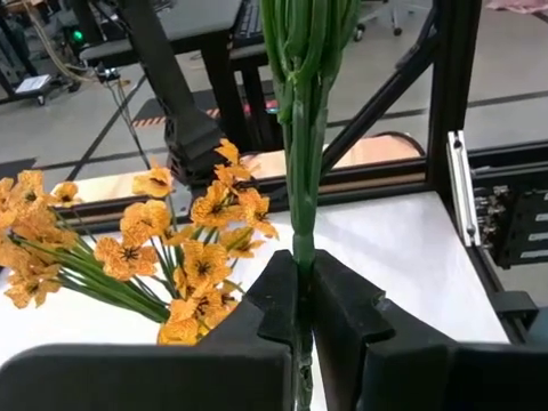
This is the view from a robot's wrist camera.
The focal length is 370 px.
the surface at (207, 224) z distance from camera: 23 cm
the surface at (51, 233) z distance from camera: 26 cm
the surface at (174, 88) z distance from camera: 49 cm
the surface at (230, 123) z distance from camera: 123 cm
